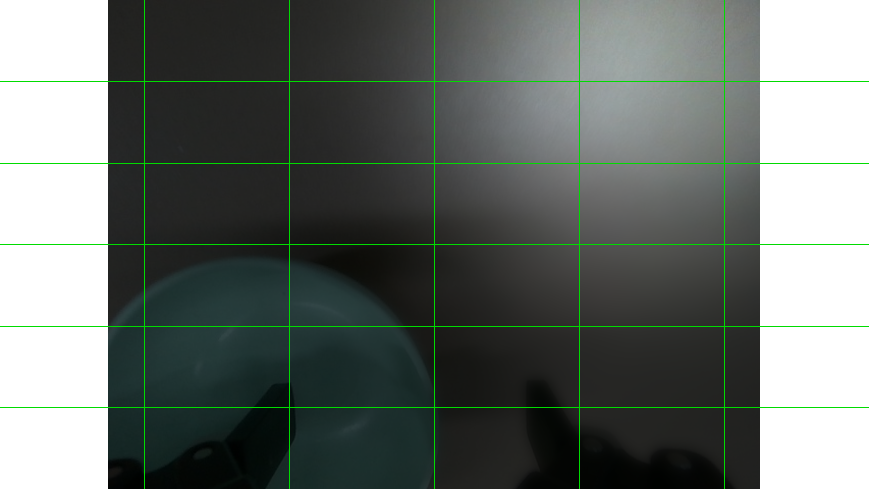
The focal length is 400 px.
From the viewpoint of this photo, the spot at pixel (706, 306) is 0.196 m away.
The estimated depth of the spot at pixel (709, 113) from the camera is 0.181 m.
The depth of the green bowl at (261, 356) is 0.187 m.
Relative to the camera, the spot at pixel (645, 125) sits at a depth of 0.182 m.
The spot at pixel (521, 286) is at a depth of 0.194 m.
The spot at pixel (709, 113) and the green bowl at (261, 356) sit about 0.239 m from each other.
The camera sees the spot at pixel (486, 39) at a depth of 0.175 m.
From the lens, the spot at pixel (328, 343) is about 0.189 m away.
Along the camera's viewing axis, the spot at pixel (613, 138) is 0.182 m out.
